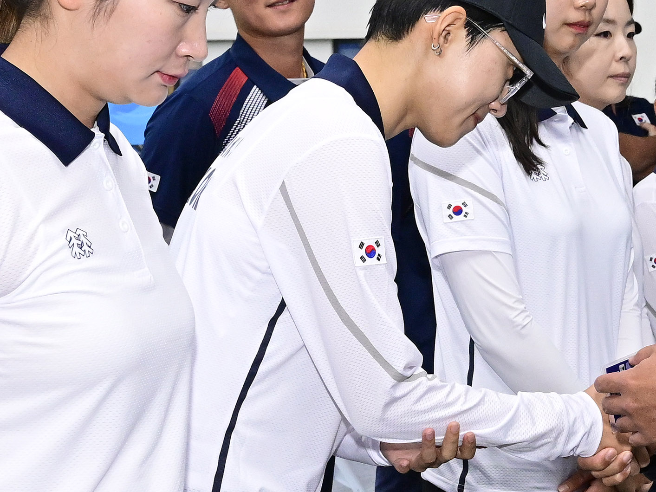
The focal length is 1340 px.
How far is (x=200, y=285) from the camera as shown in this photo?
1.64 metres

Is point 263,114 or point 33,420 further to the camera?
point 263,114

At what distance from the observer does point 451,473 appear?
2.05m

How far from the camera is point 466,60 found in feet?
5.86

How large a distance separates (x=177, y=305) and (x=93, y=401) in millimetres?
167

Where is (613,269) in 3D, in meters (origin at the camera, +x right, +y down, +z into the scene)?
(0.50, 0.04, 2.30)

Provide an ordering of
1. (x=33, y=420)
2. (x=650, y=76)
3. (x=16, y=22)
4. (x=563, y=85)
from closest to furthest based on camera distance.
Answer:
1. (x=33, y=420)
2. (x=16, y=22)
3. (x=563, y=85)
4. (x=650, y=76)

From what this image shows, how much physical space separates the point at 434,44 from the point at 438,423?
50cm

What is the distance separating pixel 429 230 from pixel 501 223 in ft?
0.39

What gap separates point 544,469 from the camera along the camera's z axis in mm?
2024

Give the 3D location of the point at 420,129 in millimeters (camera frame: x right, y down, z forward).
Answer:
(129, -161, 1866)

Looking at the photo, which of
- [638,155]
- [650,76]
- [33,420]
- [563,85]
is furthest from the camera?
[650,76]

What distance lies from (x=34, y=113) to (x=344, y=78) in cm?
52

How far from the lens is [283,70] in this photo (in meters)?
2.92

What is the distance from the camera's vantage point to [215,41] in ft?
34.6

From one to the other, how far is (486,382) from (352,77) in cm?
65

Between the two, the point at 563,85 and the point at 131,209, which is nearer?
the point at 131,209

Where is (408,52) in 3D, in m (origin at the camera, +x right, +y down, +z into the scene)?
(0.11, -0.26, 1.80)

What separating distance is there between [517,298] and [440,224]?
17cm

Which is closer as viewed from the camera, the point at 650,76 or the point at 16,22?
the point at 16,22

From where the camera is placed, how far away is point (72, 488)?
4.17 ft

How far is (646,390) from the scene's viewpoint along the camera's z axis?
5.73 ft

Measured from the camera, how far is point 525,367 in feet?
6.85
